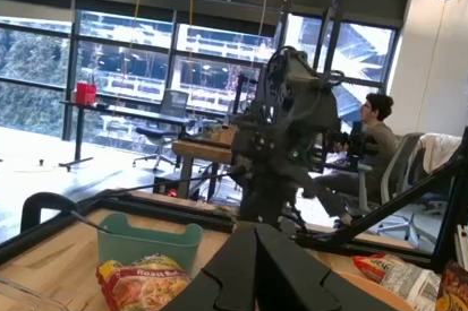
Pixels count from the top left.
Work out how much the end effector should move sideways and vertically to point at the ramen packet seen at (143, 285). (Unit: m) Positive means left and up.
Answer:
(+0.104, -0.203)
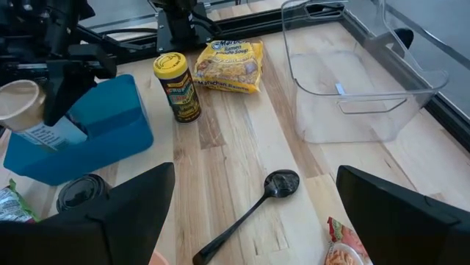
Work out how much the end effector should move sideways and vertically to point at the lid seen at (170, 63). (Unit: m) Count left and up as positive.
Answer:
(+0.103, +0.030)
